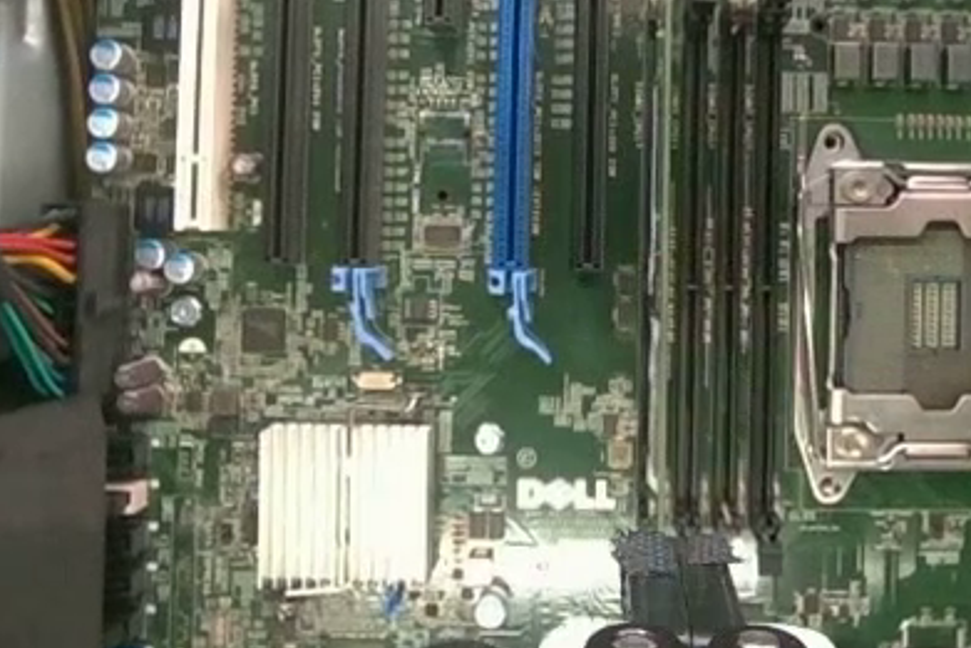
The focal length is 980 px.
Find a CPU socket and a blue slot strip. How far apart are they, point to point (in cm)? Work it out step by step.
CPU socket: pixel (939, 361), depth ≈ 26.7 cm
Blue slot strip: pixel (510, 276), depth ≈ 25.6 cm
Offset in the image plane ≈ 11.8 cm
Depth offset = 26.7 - 25.6 = 1.1 cm
Total distance = √(offset in the image plane² + depth offset²) = √(11.8² + 1.1²) = 11.9 cm
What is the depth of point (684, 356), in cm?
26.6
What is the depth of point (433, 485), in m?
0.261
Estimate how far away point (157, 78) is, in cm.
26.5
